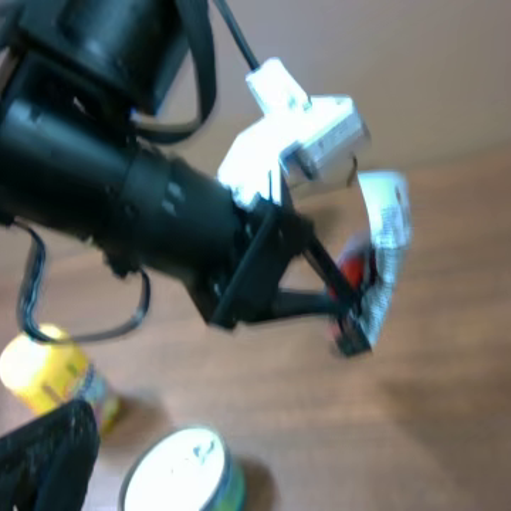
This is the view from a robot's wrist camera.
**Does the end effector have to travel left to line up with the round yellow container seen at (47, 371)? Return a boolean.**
True

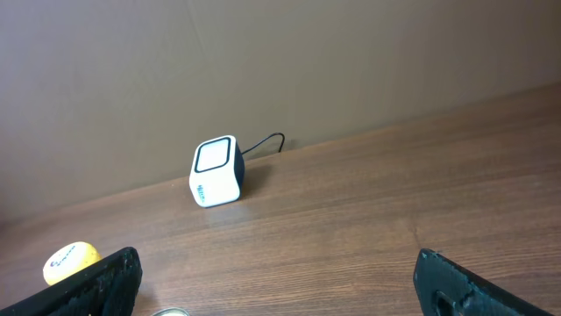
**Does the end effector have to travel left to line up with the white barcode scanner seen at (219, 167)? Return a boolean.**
True

